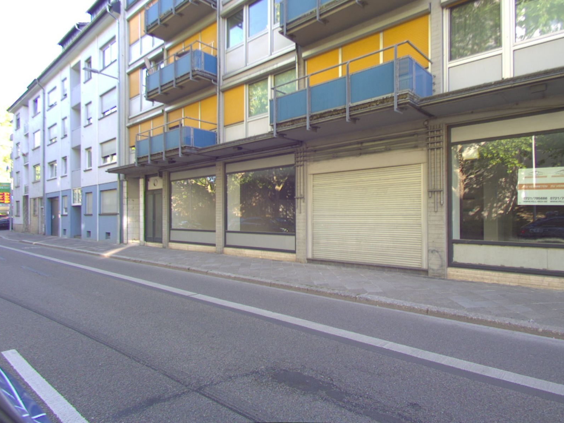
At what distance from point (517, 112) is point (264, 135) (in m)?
6.24

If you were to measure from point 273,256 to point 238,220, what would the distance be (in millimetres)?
2856

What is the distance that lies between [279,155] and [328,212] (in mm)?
2602

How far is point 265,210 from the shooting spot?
66.8 feet

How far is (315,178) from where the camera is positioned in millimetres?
10324

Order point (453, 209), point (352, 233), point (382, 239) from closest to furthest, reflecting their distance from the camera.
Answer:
point (453, 209), point (382, 239), point (352, 233)

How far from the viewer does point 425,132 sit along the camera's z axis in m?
8.04

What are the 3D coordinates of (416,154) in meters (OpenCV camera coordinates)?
(3.18, -1.31, 8.24)

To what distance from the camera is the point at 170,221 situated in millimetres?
15818

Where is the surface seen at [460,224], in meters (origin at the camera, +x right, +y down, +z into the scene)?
(4.18, 0.28, 8.11)

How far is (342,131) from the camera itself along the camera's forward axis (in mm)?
9322

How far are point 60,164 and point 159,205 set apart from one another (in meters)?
14.9

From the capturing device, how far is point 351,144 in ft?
31.1

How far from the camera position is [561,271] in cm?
638

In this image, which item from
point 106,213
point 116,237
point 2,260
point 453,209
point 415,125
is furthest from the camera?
point 106,213

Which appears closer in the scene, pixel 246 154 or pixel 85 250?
pixel 246 154

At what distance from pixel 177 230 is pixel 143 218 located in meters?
2.43

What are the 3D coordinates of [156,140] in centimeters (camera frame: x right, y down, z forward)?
(-482, -266, 1366)

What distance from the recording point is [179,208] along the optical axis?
16276 millimetres

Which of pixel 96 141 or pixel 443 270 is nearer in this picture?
pixel 443 270

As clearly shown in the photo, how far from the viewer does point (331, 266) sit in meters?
9.75

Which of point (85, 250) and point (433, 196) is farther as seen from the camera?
point (85, 250)

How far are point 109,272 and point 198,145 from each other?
508cm
